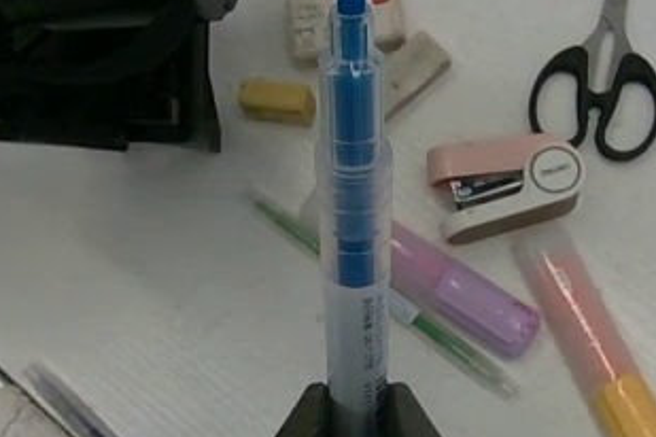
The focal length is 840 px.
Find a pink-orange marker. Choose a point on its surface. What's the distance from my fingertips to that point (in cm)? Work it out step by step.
Where the fingertips would meet: at (359, 385), depth ≈ 14.9 cm
Pink-orange marker: at (578, 319), depth ≈ 34.9 cm
Forward = object depth − fingertip depth = 34.9 − 14.9 = 20.0 cm
Right of the fingertips ≈ 9.0 cm
Down from the fingertips ≈ -0.3 cm
Total distance = √(forward² + right² + down²) = √(20.0² + 9.0² + (-0.3)²) = 21.9 cm
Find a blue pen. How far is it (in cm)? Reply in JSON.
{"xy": [353, 149], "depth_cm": 10.8}
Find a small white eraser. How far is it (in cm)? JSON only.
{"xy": [311, 11], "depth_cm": 39.3}
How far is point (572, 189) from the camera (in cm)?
34.7
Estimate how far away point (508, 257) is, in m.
0.37
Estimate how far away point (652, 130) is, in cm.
37.0
